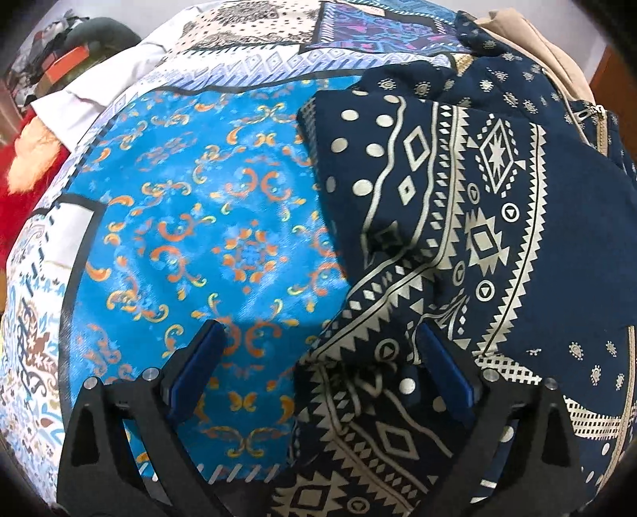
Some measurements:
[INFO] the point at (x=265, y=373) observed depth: 11.0 centimeters
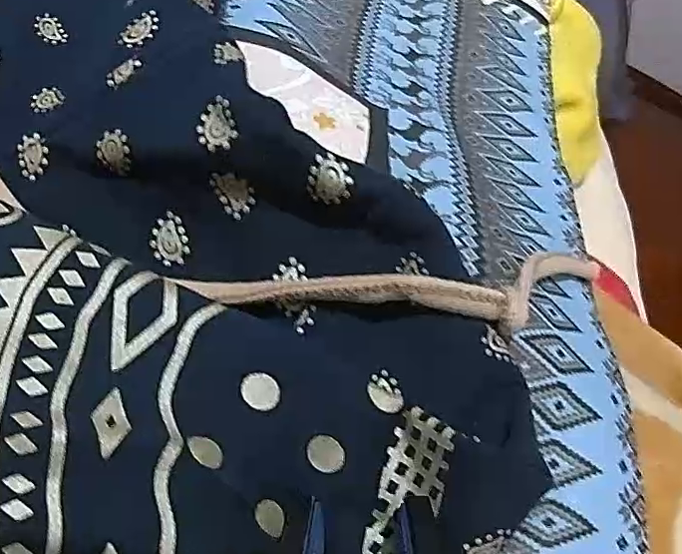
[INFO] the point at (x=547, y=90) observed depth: 26.2 centimeters
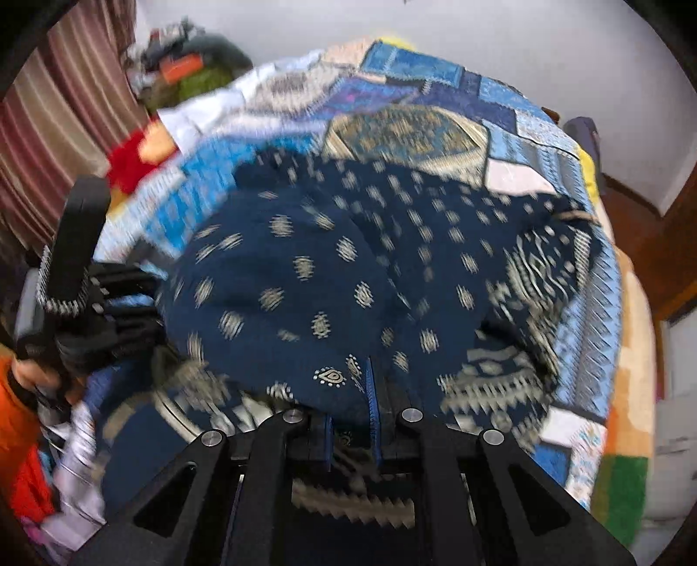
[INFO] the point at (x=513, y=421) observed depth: 11.8 centimeters
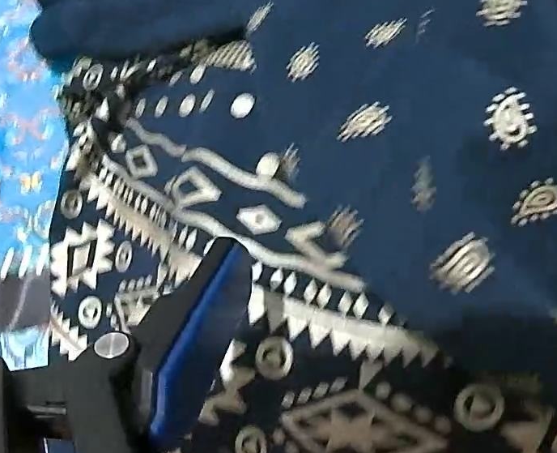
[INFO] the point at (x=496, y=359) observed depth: 10.2 centimeters
